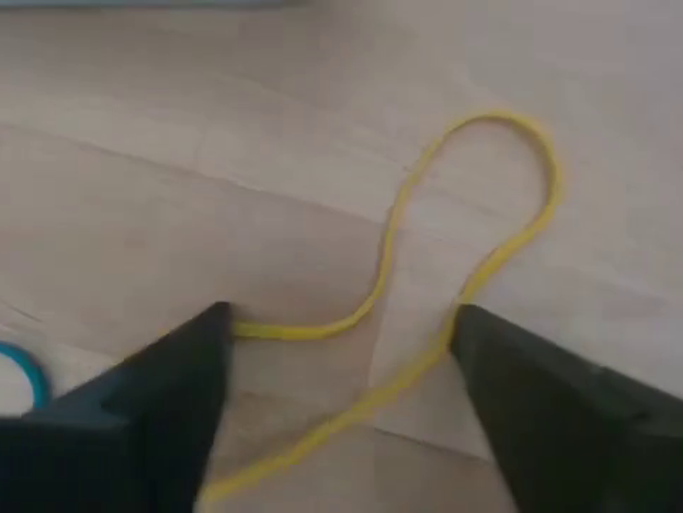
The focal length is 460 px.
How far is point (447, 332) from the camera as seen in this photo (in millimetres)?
86

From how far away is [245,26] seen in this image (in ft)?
0.276

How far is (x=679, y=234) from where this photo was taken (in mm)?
91

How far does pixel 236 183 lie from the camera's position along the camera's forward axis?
8.3 cm

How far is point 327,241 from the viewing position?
85mm

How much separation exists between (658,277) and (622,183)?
0.74 inches

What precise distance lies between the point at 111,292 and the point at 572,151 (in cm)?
8.9

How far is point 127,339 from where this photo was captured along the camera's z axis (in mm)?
78

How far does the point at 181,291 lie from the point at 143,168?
2.4 centimetres

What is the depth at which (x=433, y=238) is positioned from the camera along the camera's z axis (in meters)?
0.087

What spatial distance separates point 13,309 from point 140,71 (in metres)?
0.048

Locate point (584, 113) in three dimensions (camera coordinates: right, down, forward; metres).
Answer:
(0.045, -0.027, 0.090)

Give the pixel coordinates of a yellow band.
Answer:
[511, 252]

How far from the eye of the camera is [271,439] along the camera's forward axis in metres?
0.083

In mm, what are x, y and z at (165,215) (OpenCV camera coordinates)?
(-32, -7, 82)
